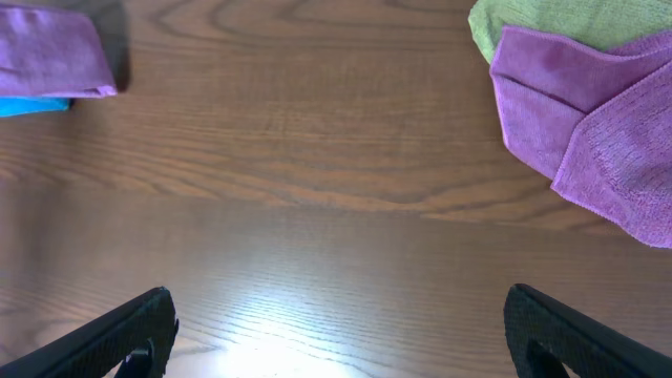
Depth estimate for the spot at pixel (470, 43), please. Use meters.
0.379
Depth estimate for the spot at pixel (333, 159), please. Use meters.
0.400
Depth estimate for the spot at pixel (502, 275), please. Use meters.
0.346
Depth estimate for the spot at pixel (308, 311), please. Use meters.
0.386
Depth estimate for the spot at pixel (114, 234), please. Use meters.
0.457
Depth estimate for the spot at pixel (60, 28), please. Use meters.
0.407
